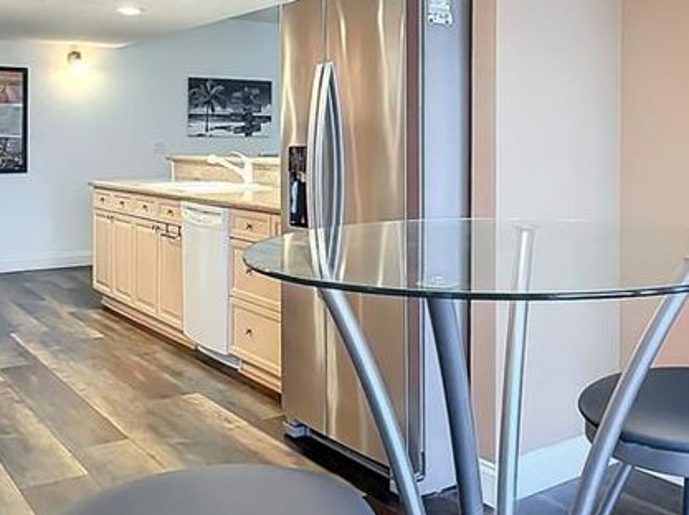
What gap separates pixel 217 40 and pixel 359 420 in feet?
19.8

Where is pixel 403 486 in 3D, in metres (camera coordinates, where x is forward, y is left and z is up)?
(1.47, -0.11, -0.38)

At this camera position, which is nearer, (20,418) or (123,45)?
(20,418)

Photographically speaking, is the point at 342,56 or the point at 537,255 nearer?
the point at 537,255

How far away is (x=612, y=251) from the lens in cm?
156

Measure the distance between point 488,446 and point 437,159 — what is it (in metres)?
1.05

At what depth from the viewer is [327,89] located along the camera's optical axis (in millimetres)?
3210

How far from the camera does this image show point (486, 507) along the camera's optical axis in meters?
2.96

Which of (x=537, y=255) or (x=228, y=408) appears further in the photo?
(x=228, y=408)

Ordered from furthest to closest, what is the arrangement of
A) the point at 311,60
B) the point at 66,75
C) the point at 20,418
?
1. the point at 66,75
2. the point at 20,418
3. the point at 311,60

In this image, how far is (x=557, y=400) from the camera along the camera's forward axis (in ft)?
10.0

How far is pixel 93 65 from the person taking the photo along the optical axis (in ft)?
26.4

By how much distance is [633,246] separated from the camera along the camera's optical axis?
161cm

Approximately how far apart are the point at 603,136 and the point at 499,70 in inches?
22.2

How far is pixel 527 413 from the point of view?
2997 millimetres

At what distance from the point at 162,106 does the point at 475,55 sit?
5.93m

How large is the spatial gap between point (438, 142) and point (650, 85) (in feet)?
2.78

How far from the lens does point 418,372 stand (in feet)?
9.96

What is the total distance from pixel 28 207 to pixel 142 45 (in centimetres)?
178

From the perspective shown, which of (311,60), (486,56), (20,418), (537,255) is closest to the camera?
(537,255)

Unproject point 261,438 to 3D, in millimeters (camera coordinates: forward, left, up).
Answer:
(3692, 313, -730)

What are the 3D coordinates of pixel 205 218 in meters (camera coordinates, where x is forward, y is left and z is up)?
(4.61, 0.71, 0.23)

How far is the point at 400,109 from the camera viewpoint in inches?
114
